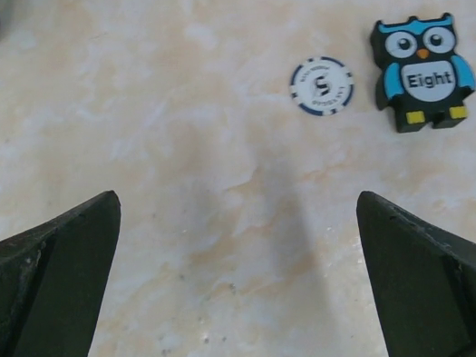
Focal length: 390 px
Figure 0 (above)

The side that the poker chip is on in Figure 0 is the right.
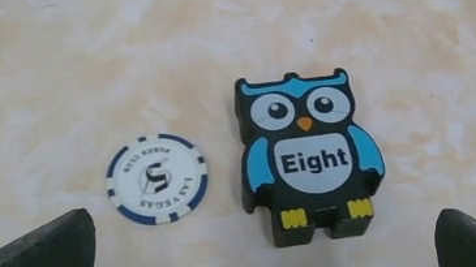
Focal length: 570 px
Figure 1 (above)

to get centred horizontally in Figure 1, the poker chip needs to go right.
